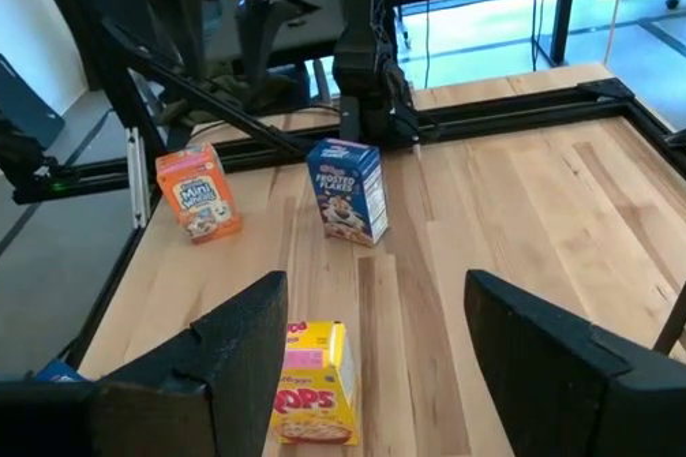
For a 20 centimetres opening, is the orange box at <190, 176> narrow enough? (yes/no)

Yes

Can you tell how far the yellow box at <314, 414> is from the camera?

That's 34.5 centimetres.

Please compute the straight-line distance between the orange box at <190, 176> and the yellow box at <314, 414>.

Estimated: 33.0 centimetres.

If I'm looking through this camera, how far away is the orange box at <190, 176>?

Looks like 54.7 centimetres.

